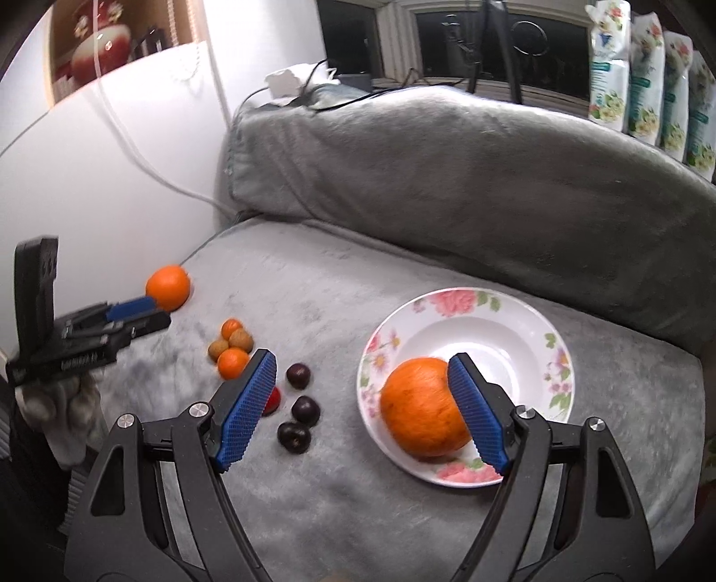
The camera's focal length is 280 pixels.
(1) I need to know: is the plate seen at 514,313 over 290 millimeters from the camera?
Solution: no
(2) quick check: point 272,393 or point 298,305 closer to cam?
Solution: point 272,393
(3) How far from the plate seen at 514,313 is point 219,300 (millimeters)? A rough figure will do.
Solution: 354 millimeters
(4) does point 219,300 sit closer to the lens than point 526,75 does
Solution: yes
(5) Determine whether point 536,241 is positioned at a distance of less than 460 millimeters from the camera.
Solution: yes
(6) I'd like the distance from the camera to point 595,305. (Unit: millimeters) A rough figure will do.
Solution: 228 millimeters
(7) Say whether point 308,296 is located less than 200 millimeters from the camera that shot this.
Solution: no
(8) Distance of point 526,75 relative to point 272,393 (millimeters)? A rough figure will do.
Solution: 1120 millimeters
